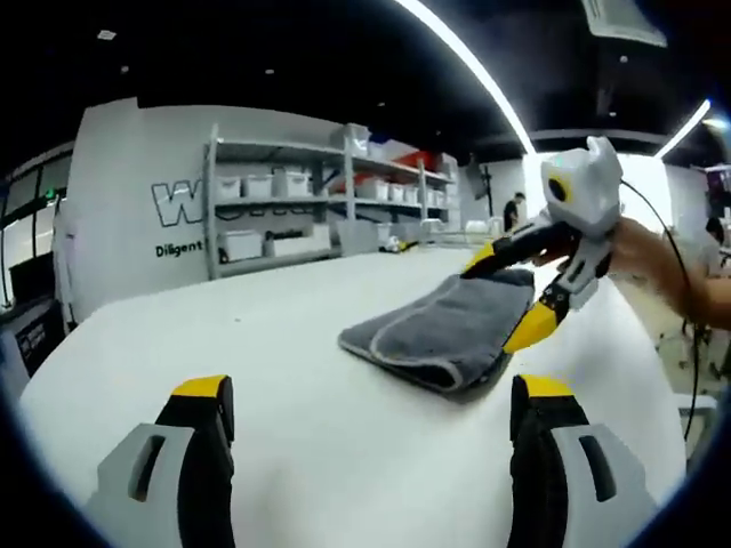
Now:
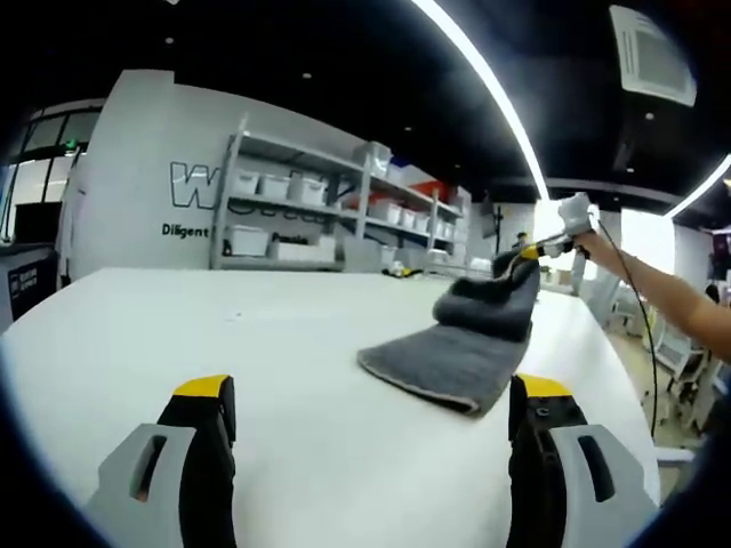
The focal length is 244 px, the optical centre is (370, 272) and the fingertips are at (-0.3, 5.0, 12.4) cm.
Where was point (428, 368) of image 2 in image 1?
[419, 341]
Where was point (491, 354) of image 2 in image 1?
[487, 317]
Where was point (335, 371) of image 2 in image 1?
[328, 362]
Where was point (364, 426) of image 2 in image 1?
[357, 417]
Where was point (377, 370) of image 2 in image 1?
[369, 354]
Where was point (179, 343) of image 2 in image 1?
[181, 360]
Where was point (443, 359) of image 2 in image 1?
[435, 329]
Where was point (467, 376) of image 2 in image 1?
[463, 346]
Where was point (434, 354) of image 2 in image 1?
[425, 325]
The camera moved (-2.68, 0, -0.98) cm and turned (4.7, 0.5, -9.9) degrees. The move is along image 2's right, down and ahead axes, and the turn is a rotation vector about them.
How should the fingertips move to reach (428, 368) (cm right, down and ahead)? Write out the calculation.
In image 1: (419, 341)
Lens distortion: too large to triangulate
Depth ≈ 26.0 cm
Right of the camera ≈ 6.7 cm
Down from the camera ≈ 11.0 cm
Offset = (right, down, depth) - fingertips = (6.7, 11.0, 26.0) - (-0.3, 5.0, 12.4) = (7.0, 6.0, 13.6) cm
Between the fingers? no
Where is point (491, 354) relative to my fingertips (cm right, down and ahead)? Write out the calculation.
In image 1: (487, 317)
Lens distortion: too large to triangulate
Depth ≈ 31.0 cm
Right of the camera ≈ 17.7 cm
Down from the camera ≈ 11.9 cm
Offset = (right, down, depth) - fingertips = (17.7, 11.9, 31.0) - (-0.3, 5.0, 12.4) = (18.0, 6.9, 18.6) cm
Between the fingers? no
